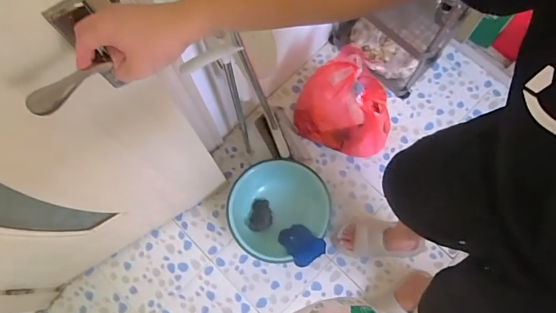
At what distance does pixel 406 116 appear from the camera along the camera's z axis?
1514 mm

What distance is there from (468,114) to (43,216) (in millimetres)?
1404

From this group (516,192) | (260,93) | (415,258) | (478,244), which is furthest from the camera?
(415,258)

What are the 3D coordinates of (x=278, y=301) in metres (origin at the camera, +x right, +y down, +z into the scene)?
(0.003, 0.491, 1.357)

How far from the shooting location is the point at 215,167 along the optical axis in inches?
50.22

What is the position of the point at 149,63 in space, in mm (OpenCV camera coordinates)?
(-142, -103, 442)

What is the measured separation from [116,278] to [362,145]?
97.4cm

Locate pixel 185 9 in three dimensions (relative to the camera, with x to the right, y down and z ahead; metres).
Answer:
(-0.101, -0.160, 0.436)

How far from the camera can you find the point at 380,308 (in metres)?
1.316

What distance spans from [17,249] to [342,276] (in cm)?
96.5

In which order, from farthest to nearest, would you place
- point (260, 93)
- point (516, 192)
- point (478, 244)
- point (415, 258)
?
1. point (415, 258)
2. point (260, 93)
3. point (478, 244)
4. point (516, 192)

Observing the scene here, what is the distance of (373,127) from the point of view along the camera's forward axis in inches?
53.38

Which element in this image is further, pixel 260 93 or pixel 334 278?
pixel 334 278

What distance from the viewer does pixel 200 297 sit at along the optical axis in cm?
137.2

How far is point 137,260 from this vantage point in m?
1.414

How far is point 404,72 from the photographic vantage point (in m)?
1.508

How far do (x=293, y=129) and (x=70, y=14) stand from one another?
1.100 metres

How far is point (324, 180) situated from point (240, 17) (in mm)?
1053

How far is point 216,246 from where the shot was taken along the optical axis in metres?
1.425

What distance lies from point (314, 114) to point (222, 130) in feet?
1.174

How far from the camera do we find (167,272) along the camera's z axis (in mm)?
1400

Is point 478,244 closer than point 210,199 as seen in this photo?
Yes

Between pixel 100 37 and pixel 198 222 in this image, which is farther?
pixel 198 222
